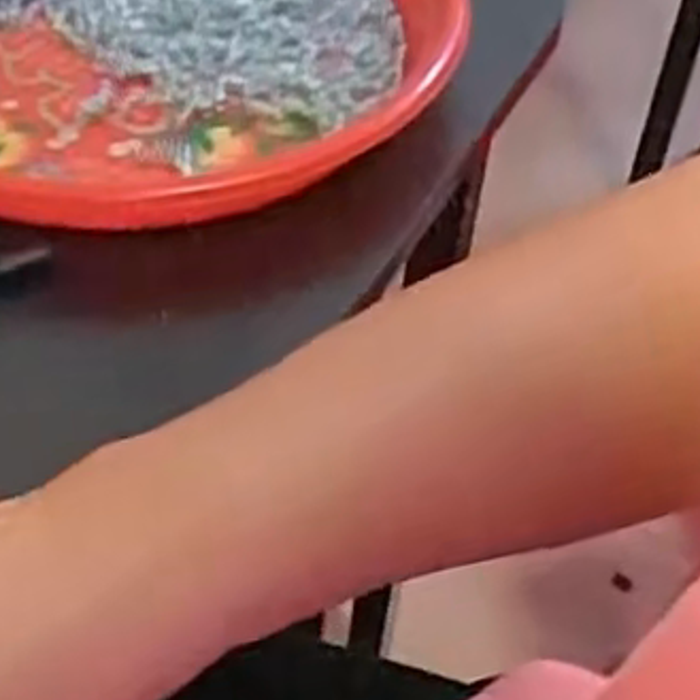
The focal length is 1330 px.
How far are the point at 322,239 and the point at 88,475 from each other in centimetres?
16.7

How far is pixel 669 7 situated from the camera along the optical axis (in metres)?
1.541

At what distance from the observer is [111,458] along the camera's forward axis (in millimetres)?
299

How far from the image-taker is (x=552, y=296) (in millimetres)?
338

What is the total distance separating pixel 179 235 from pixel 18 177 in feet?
0.184

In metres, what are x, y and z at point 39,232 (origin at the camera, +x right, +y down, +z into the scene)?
(-0.098, -0.037, 0.413)

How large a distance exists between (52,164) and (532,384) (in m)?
0.193

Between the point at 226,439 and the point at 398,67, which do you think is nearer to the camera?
the point at 226,439

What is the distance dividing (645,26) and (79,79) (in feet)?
3.855

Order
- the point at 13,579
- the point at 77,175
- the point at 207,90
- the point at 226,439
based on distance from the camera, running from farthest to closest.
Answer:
the point at 207,90, the point at 77,175, the point at 226,439, the point at 13,579

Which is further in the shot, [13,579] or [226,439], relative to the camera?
[226,439]

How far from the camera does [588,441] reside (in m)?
0.330

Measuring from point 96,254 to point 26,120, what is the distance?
0.230 feet

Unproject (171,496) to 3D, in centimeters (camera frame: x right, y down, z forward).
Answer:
(-4.0, 3.3, 29.1)

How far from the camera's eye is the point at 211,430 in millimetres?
307

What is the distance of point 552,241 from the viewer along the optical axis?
1.170 ft

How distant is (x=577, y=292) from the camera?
0.341m

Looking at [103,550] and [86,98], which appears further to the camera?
[86,98]

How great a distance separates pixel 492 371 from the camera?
32.2 cm

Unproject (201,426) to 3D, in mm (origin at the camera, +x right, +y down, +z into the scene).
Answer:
(-35, 18, 310)

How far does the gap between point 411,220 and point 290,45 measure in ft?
0.302

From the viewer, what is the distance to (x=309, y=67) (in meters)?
0.486

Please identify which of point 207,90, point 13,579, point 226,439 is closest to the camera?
point 13,579
